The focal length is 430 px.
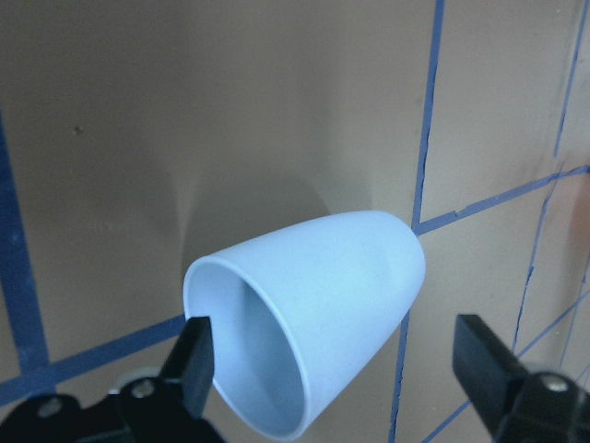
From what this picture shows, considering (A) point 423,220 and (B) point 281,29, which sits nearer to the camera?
(B) point 281,29

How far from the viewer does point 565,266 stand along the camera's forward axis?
1.926ft

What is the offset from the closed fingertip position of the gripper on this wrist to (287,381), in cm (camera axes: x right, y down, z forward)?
(-1.8, 3.3, 3.3)

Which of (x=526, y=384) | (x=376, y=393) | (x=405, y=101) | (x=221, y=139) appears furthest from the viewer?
(x=376, y=393)

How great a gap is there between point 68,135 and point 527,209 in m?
0.431

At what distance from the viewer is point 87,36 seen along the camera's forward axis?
0.147 meters

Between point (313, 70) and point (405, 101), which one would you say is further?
point (405, 101)

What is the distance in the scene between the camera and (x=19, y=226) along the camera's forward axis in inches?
5.85

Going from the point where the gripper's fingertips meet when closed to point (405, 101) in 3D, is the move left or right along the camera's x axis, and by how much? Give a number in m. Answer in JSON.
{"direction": "right", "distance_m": 0.052}

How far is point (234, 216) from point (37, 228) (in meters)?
0.082

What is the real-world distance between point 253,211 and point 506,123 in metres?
0.258

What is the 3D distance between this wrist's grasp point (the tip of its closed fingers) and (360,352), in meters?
0.022

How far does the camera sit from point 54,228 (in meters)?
0.156

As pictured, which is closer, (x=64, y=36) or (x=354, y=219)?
(x=64, y=36)

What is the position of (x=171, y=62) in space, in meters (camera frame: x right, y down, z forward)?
(-0.051, -0.062, 0.168)

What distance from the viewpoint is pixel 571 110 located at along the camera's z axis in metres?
0.448

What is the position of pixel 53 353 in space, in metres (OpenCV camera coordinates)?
(-0.097, 0.052, 0.167)

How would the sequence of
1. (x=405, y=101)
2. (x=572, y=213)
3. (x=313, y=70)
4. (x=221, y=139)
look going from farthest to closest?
(x=572, y=213)
(x=405, y=101)
(x=313, y=70)
(x=221, y=139)

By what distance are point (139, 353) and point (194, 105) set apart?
11.1 centimetres

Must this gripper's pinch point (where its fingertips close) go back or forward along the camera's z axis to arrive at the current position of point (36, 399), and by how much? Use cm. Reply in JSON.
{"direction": "back", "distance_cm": 6.5}

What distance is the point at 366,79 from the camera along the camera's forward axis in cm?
24.1

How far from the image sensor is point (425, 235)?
0.325 m

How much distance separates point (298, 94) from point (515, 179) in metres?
0.281

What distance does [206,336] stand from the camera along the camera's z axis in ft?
0.445

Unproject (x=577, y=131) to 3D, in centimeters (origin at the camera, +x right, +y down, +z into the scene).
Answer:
(30.6, -9.8, 47.8)

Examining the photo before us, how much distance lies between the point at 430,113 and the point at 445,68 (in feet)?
0.100

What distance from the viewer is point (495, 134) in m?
0.355
